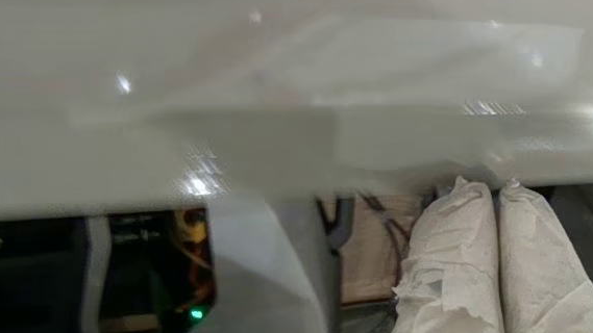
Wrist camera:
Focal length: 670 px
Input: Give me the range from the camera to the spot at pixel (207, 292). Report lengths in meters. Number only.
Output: 0.662
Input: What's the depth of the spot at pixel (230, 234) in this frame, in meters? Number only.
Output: 0.630
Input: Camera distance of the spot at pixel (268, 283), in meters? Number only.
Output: 0.655
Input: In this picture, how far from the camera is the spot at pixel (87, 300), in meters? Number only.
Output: 0.620
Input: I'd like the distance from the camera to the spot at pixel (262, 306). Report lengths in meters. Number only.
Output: 0.668
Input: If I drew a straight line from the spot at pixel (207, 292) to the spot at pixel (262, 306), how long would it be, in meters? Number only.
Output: 0.052
